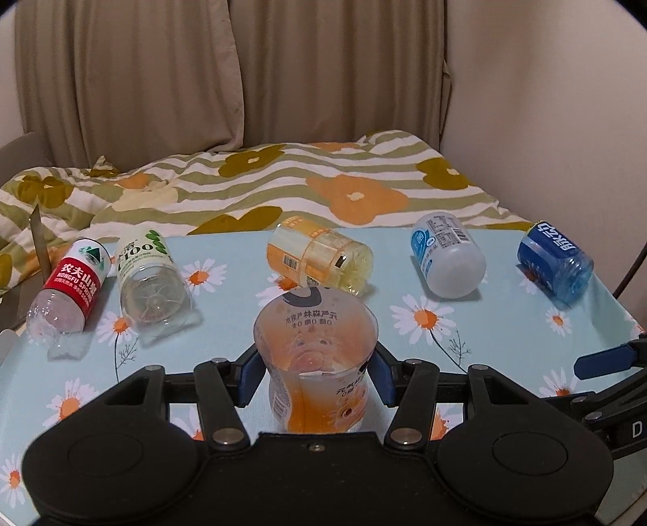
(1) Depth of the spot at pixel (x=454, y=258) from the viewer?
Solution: 24.2 cm
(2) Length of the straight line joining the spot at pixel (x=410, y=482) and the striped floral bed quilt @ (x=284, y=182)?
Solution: 82.6 cm
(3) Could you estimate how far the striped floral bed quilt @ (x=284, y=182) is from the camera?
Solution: 80.4 cm
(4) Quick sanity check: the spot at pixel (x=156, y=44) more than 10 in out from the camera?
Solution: Yes
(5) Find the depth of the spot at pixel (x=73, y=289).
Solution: 21.6 cm
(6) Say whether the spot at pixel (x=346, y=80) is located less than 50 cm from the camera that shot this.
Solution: No
